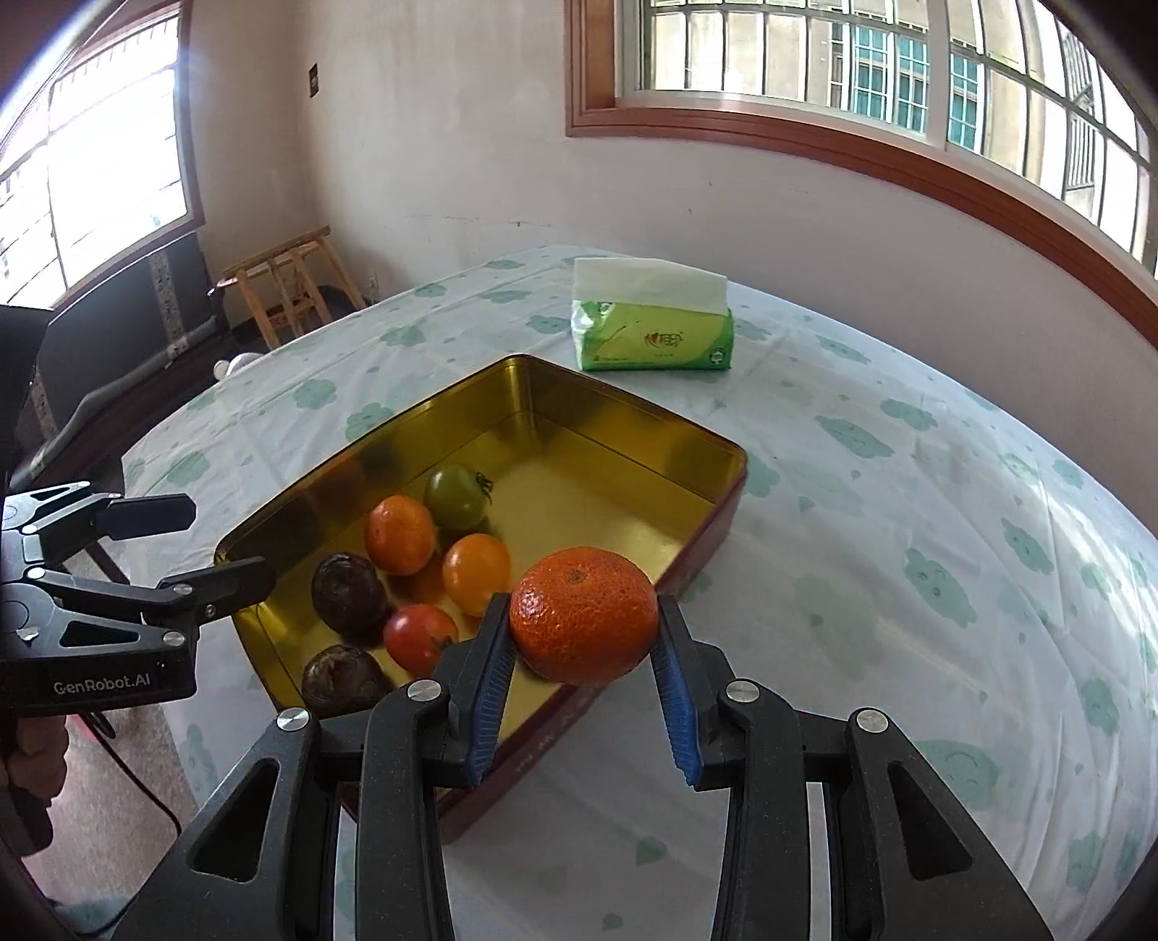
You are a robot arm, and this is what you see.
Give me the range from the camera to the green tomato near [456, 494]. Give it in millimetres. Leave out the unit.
227
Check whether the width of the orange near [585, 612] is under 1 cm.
No.
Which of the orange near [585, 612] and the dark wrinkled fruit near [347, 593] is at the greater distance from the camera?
dark wrinkled fruit
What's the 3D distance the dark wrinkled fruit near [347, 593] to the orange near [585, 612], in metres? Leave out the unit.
0.142
